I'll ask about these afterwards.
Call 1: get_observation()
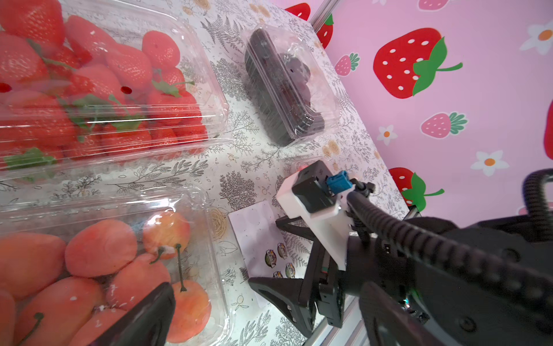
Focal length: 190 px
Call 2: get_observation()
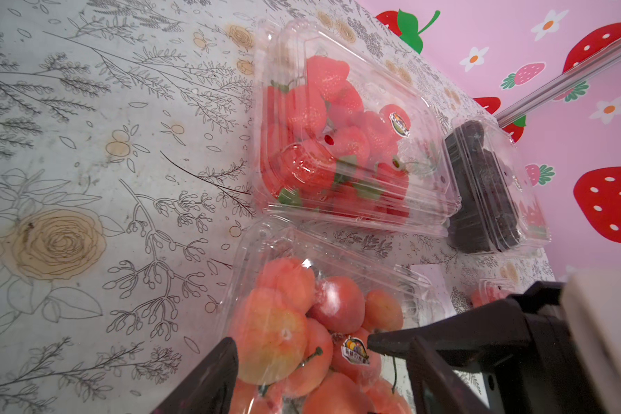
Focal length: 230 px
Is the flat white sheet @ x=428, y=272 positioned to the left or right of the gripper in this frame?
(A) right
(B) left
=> A
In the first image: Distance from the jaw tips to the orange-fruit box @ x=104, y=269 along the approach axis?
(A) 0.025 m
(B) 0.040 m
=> B
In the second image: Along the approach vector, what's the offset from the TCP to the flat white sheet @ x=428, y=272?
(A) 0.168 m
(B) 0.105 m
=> A
